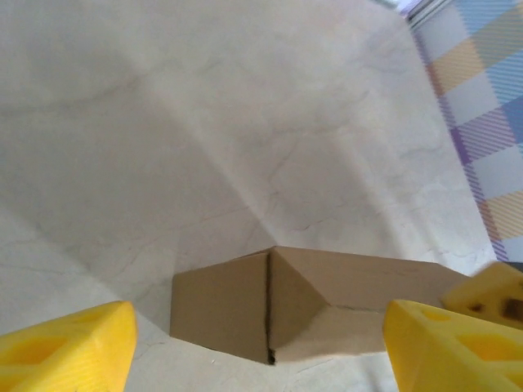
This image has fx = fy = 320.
**Question:** Lateral shift needed to align the end effector with the cardboard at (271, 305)? Tell me briefly.
**Answer:** For the cardboard: 0.6 cm to the right.

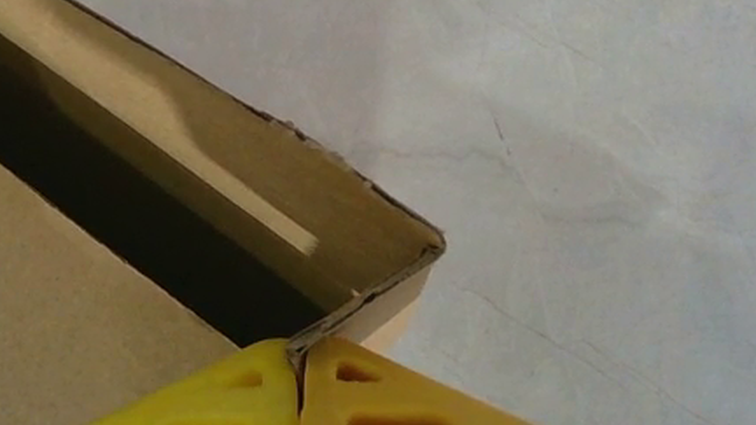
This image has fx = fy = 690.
**Question:** Lateral shift needed to align the end effector with the box at (9, 221)? Tell me briefly.
**Answer:** For the box at (9, 221): 5.4 cm to the left.

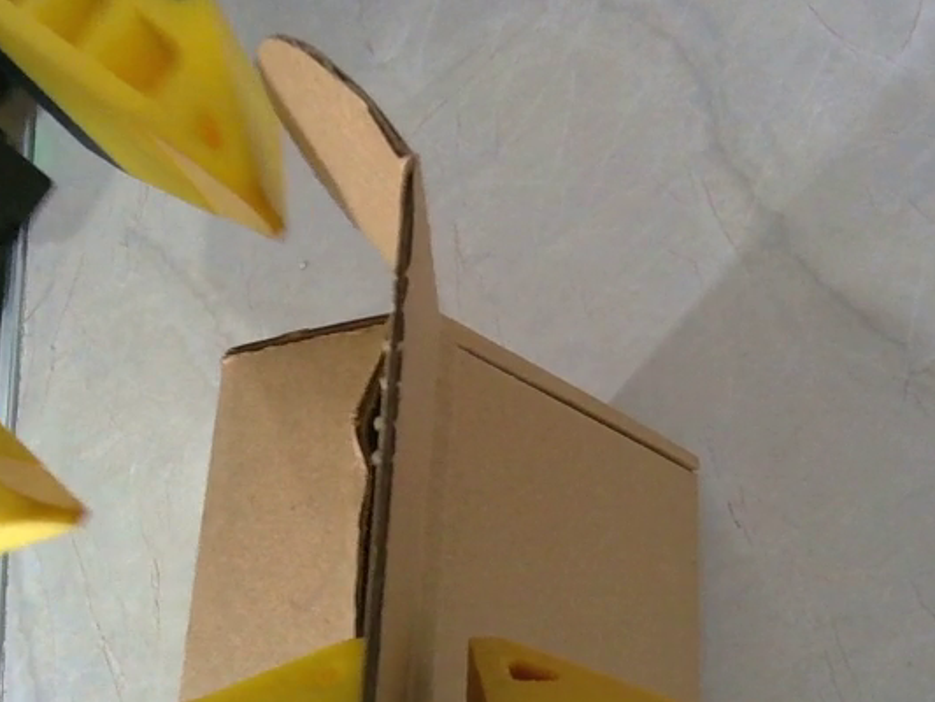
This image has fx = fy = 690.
**Question:** Lateral shift needed to align the end effector with the cardboard at (514, 509)? Tell me briefly.
**Answer:** For the cardboard at (514, 509): 1.7 cm to the right.

